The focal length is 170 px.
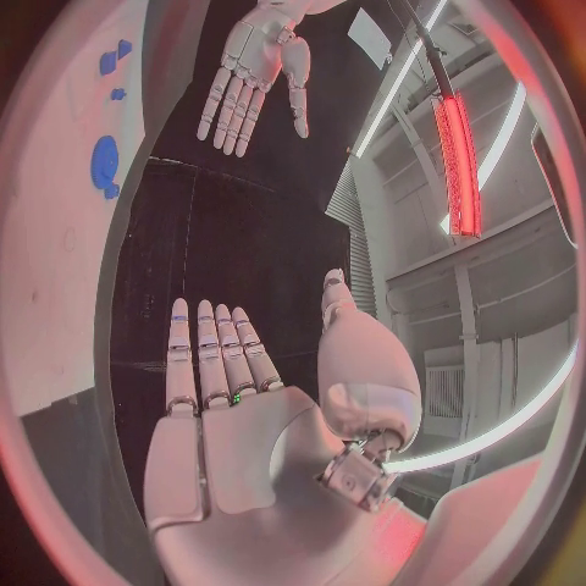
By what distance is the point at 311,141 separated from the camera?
787 millimetres

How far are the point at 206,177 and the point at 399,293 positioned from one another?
2302 mm

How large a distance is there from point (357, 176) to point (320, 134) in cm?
143.1

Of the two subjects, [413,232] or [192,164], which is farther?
[413,232]

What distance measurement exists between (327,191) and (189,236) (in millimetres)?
896

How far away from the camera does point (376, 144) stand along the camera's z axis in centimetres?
212.3

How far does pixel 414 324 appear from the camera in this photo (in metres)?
1.879

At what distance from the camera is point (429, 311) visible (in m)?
1.683

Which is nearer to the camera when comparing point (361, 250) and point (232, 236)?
point (232, 236)

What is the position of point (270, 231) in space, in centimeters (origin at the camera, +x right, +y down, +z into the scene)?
(-8.7, -25.3, 82.4)

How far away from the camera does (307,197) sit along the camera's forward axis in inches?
39.99

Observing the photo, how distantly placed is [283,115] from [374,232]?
163.7 cm

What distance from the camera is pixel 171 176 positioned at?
586 mm

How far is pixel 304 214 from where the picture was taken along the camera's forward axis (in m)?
0.955

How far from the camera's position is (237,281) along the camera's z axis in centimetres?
71.2

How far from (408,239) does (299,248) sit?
6.961 ft

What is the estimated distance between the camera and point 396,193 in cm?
208.6

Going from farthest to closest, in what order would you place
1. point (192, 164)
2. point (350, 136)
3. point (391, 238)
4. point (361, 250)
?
point (391, 238) → point (361, 250) → point (350, 136) → point (192, 164)

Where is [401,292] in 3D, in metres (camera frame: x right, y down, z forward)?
(1.525, 0.001, 1.891)

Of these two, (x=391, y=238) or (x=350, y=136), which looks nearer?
(x=350, y=136)

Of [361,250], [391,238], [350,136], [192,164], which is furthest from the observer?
[391,238]

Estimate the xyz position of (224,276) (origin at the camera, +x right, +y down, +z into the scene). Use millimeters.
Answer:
(-276, -55, 686)

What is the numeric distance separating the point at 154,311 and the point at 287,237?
0.704 m
